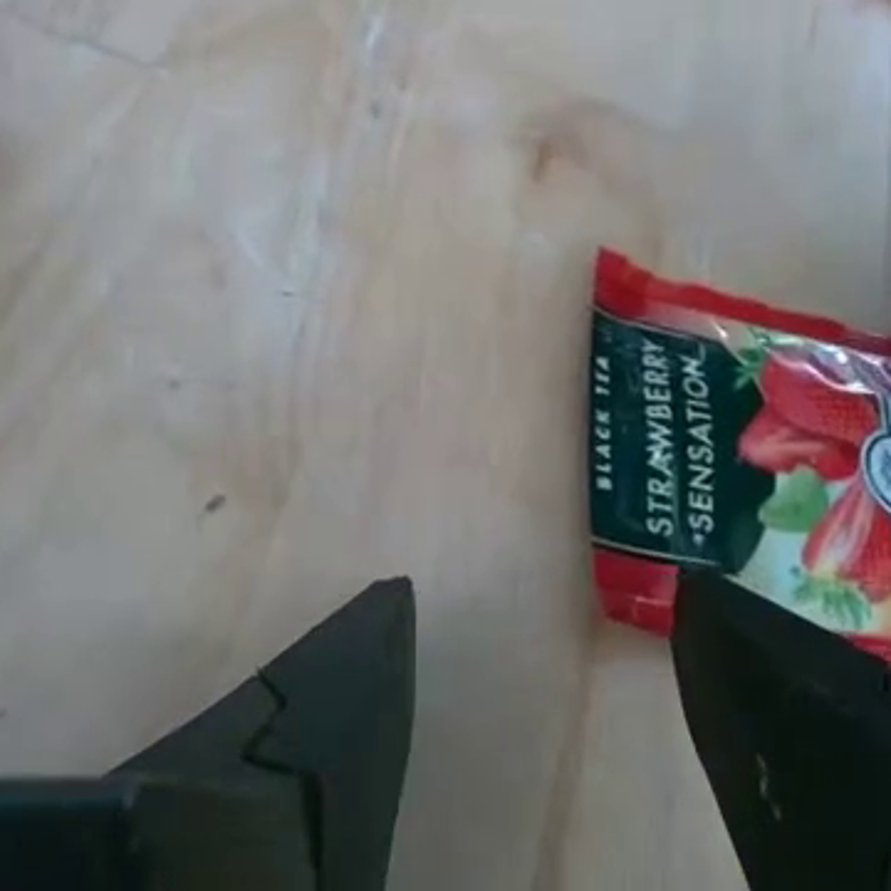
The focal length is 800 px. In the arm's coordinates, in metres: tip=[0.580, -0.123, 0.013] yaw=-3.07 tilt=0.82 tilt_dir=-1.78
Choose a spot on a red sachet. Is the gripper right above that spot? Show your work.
Red sachet: pixel (793, 486)
Where the gripper would land: (522, 605)
Error right in the image ≈ 0.047 m
Error up in the image ≈ 0.022 m
Image right, in the arm's axes = (cos(yaw), sin(yaw)) = (cos(-3.07), sin(-3.07)) = (-0.997, -0.072)
Image up, in the arm's axes = (-sin(yaw), cos(yaw)) = (0.072, -0.997)
Move = error right × image right + error up × image up = 0.047 × (-0.997, -0.072) + 0.022 × (0.072, -0.997) = (-0.045, -0.025) m
New position = tip + move = (0.580, -0.123) + (-0.045, -0.025) = (0.535, -0.148) m
Length of the move = √((-0.045)² + (-0.025)²) = 0.051 m
Lined up (within 0.02 m)? 0.051 ≥ 0.02, so no
